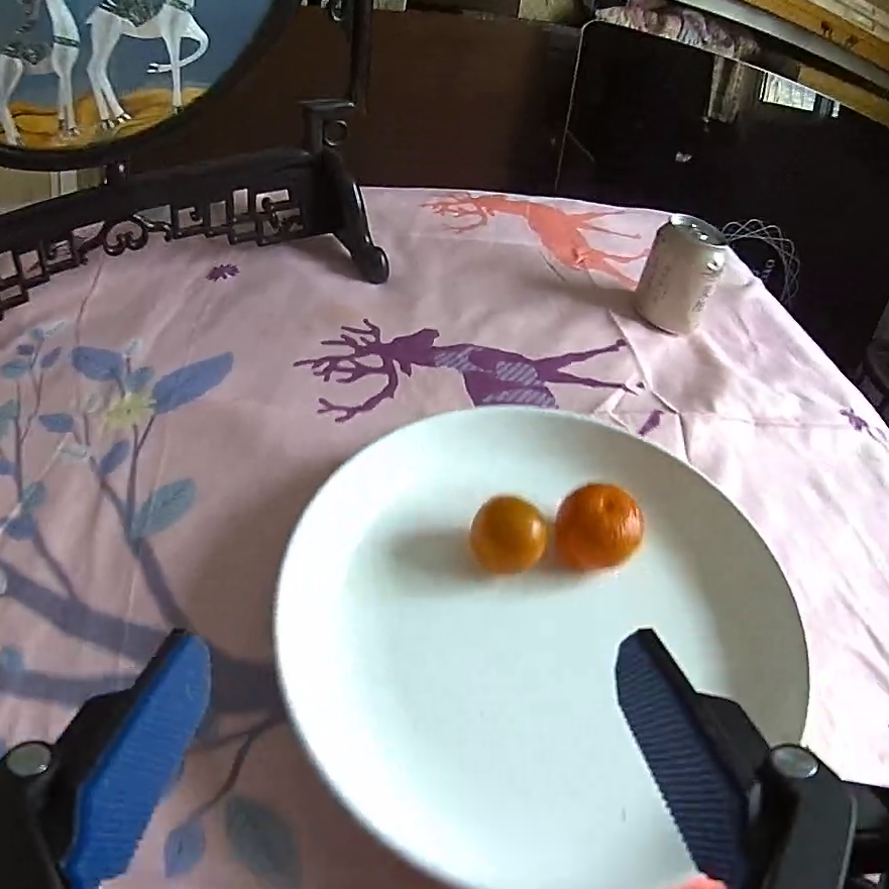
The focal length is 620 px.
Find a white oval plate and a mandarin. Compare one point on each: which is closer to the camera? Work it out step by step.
White oval plate: pixel (451, 700), depth ≈ 25.3 cm
Mandarin: pixel (597, 523), depth ≈ 28.6 cm
Compare the depths: 25.3 < 28.6
Closer to the camera: white oval plate
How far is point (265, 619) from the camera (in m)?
0.27
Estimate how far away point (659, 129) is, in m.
0.98
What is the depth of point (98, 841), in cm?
6.5
